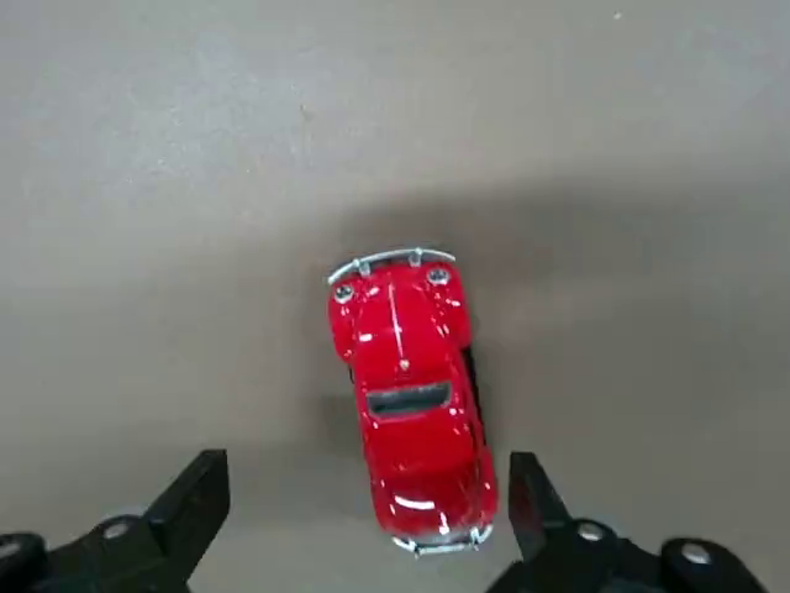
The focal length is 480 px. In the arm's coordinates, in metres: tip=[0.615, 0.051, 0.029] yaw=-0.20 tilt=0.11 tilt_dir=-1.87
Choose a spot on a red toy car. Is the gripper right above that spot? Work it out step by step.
Red toy car: at (409, 397)
Going straight down, the gripper lands at: (371, 458)
Offset right in the image ≈ 0.012 m
Offset up in the image ≈ 0.022 m
Image right, in the arm's axes = (cos(yaw), sin(yaw)) = (cos(-0.20), sin(-0.20)) = (0.980, -0.199)
Image up, in the arm's axes = (-sin(yaw), cos(yaw)) = (0.199, 0.980)
Move = offset right · image right + offset up · image up = 0.012 · (0.980, -0.199) + 0.022 · (0.199, 0.980) = (0.016, 0.019) m
Target = tip + move = (0.615, 0.051) + (0.016, 0.019) = (0.631, 0.070) m
Length of the move = √(0.016² + 0.019²) = 0.025 m
Lined up (within 0.02 m)? 0.025 ≥ 0.02, so no
